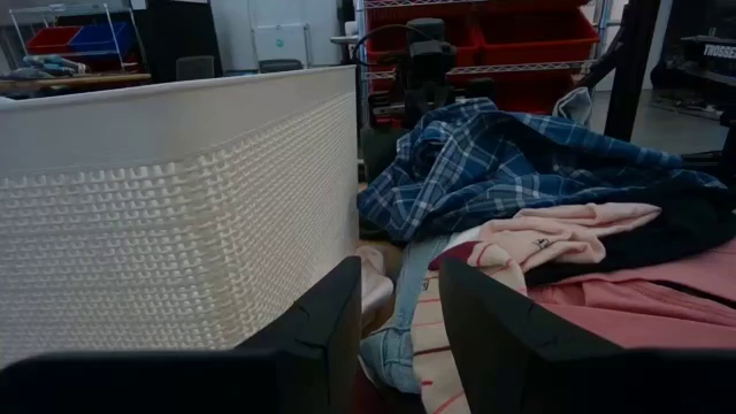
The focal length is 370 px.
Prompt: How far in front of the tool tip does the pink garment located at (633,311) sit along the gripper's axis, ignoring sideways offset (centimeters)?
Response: 6 centimeters

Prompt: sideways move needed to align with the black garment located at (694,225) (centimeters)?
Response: Right 18 centimeters

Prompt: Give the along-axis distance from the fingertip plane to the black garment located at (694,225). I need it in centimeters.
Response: 11 centimeters

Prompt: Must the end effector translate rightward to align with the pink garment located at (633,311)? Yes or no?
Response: Yes

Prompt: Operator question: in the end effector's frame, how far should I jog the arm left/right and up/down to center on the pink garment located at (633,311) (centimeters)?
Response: Right 12 centimeters; down 5 centimeters

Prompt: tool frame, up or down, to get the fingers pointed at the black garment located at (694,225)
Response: Down

